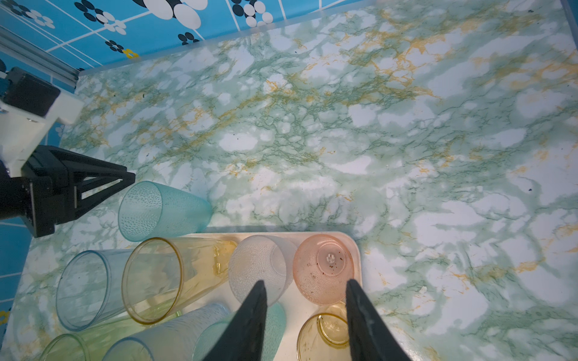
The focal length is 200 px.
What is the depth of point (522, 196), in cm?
27.3
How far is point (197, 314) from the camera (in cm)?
28.6
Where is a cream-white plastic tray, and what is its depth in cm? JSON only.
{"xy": [299, 309], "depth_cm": 30.9}
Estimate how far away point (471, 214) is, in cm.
28.3
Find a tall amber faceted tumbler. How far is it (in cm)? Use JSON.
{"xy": [157, 265], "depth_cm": 25.8}
